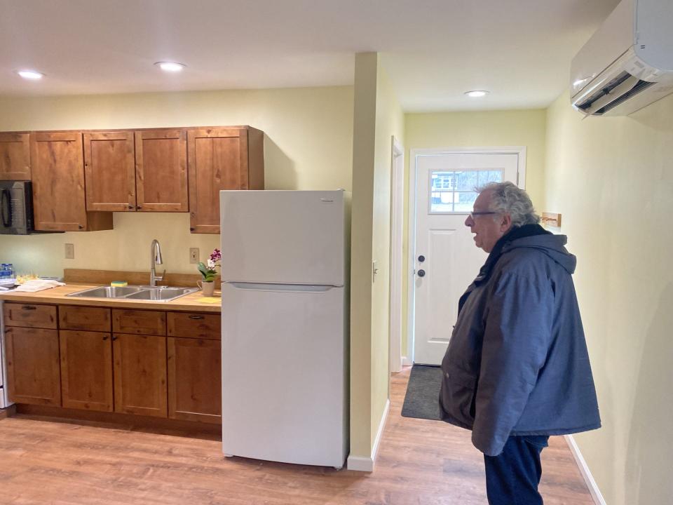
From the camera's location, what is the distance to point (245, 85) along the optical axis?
344 cm

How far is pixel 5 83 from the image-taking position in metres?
3.44

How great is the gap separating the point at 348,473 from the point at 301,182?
1.93 metres

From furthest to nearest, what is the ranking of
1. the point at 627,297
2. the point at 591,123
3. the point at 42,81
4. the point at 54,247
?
the point at 54,247
the point at 42,81
the point at 591,123
the point at 627,297

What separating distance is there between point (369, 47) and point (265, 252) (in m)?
1.22

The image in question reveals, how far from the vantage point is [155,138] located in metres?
3.46

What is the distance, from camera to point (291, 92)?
3.55 meters

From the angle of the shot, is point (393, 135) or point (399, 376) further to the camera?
point (399, 376)

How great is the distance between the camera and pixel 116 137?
3.52 meters

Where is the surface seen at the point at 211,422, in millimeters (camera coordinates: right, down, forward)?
(-800, 1087, 3227)

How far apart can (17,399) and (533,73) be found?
159 inches

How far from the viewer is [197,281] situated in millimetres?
3795

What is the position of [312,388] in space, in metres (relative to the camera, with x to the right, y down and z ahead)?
(-0.14, 0.76, 2.83)

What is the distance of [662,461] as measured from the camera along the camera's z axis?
70.4 inches

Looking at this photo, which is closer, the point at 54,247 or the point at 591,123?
the point at 591,123

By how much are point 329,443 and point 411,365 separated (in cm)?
197

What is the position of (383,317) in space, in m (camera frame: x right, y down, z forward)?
(0.31, 0.43, 3.33)

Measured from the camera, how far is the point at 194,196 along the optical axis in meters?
3.43

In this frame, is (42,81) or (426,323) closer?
(42,81)

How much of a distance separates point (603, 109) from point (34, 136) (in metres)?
3.67

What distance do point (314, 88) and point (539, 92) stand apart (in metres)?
1.56

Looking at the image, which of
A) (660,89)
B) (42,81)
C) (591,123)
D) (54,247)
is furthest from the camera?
(54,247)

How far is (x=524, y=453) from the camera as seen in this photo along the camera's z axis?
1.87 metres
